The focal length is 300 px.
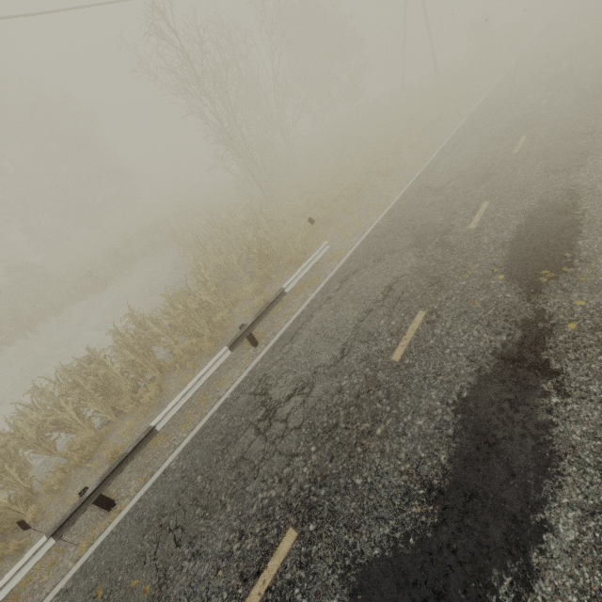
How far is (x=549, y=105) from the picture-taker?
13086mm

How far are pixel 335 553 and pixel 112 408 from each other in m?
8.71

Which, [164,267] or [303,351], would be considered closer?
[303,351]

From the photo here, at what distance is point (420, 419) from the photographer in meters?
5.25

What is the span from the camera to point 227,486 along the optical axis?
19.0ft

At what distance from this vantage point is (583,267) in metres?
6.30

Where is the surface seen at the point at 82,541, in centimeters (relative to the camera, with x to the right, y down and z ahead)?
(-471, 517, 648)

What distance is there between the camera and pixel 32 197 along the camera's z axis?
108ft

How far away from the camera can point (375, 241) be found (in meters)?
10.6

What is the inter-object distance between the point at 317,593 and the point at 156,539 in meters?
3.33

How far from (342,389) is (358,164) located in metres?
15.4

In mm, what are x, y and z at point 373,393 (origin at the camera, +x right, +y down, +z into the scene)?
(1451, 1844, 5992)

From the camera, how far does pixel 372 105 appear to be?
31.7m

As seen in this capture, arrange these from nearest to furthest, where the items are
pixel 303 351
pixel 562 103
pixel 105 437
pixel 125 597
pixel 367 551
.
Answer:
pixel 367 551 → pixel 125 597 → pixel 303 351 → pixel 105 437 → pixel 562 103

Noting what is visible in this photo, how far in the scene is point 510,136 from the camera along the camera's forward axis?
1235 centimetres

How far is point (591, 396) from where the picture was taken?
15.0 ft

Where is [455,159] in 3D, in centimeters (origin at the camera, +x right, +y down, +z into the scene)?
(667, -610, 1298)

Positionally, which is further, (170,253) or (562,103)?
(170,253)

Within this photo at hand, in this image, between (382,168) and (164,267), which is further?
(164,267)

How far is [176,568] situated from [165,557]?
37 centimetres

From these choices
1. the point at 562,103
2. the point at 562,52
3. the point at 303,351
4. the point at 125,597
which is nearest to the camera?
the point at 125,597
